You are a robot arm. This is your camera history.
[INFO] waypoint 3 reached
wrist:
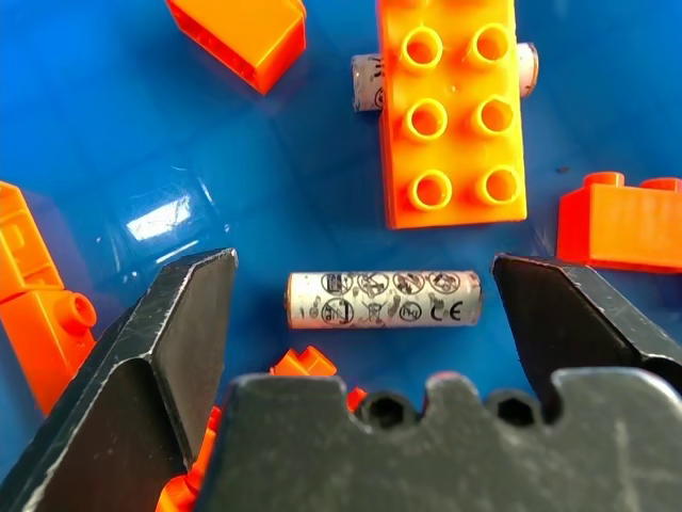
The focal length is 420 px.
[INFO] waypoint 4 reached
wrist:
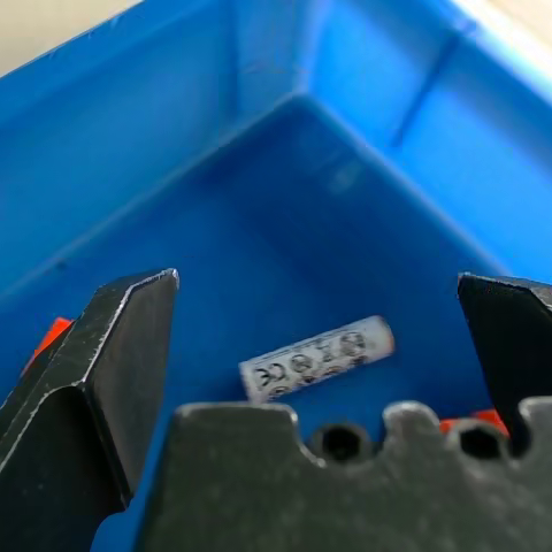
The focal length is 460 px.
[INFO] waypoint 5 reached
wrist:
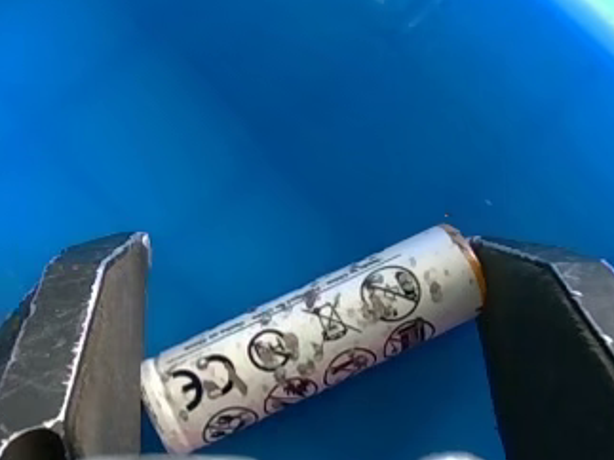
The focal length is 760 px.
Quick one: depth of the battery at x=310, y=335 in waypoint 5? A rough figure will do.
101 millimetres
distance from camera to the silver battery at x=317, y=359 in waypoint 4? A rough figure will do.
168 millimetres
